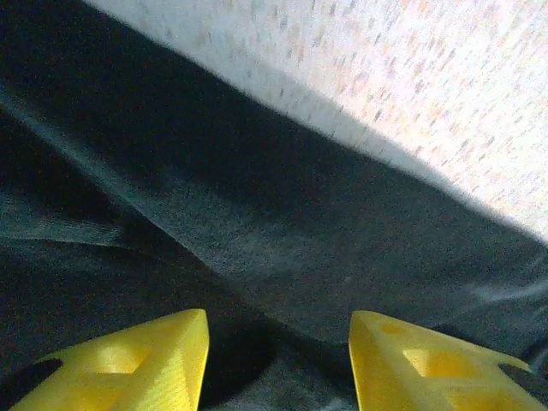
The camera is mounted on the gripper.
For this photo, is the black shirt at x=258, y=241 or the spot at x=193, y=80 closer to the camera? Answer in JSON.
Answer:
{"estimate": "spot at x=193, y=80"}
How much distance separates the camera from the spot at x=294, y=256 in centimetres? Answer in JSON.
Answer:
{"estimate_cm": 15}
Measure the spot at x=113, y=109 to the black shirt at x=258, y=241, straight line. Use centimetres. Answer in JSON.
Answer:
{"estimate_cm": 7}
Out of the spot at x=198, y=104 and the spot at x=192, y=349, which one is the farther away? Answer in JSON.
Answer:
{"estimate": "spot at x=198, y=104"}
